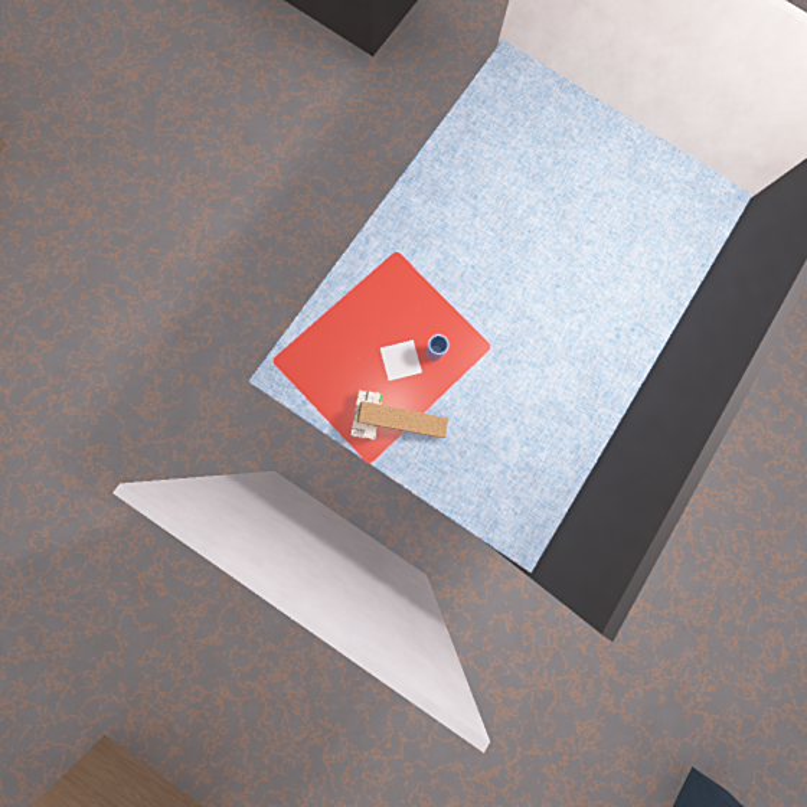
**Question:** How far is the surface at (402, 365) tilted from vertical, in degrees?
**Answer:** around 90 degrees

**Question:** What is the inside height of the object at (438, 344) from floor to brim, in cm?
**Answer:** around 7.1 cm

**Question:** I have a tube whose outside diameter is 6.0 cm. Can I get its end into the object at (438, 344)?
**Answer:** no

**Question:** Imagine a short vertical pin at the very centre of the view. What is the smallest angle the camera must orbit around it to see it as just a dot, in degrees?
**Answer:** around 8 degrees

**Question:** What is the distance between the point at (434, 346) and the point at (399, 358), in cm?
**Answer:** around 8.6 cm

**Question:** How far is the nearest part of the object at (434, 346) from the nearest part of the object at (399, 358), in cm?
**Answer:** around 2.2 cm

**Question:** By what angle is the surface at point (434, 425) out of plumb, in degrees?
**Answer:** around 76 degrees

